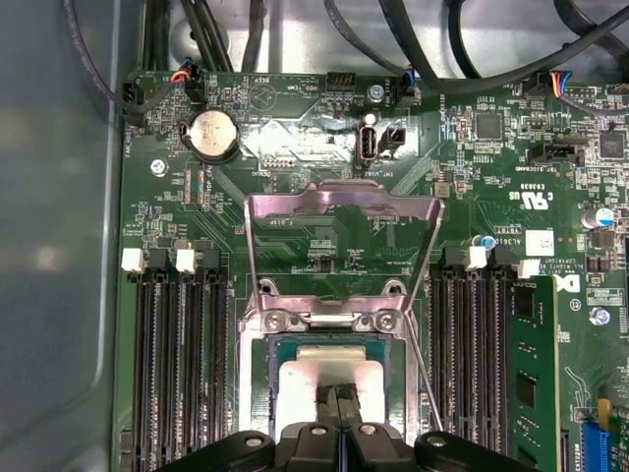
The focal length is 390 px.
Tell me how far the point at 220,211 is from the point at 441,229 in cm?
9.7

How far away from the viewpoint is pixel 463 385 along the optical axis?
6.53 inches

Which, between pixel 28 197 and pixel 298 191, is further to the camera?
pixel 298 191

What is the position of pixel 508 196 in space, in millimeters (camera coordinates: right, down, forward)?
(88, -20, 175)

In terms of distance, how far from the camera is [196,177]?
0.17 metres

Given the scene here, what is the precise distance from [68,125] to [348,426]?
0.450 feet

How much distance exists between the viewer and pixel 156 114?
0.559ft

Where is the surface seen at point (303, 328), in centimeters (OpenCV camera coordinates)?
(-0.4, 3.7, 16.3)

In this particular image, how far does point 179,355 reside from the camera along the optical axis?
0.16 metres

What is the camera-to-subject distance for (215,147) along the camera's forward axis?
165 mm

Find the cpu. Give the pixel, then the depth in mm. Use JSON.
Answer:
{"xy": [300, 375], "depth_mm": 158}

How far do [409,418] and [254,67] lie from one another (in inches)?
6.95

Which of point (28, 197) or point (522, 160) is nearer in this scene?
point (28, 197)

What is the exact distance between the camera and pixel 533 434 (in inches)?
5.82

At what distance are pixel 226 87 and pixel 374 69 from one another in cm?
7.1

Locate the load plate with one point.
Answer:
(339, 201)

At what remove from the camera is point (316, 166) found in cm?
17.2

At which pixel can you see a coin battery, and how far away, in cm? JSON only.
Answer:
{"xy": [212, 134], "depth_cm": 16.5}

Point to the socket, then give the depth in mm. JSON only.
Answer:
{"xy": [333, 316], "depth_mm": 163}

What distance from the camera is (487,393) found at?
0.542 feet

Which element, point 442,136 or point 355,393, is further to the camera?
point 442,136

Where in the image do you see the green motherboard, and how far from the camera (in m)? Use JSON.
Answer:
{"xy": [158, 211], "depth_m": 0.168}
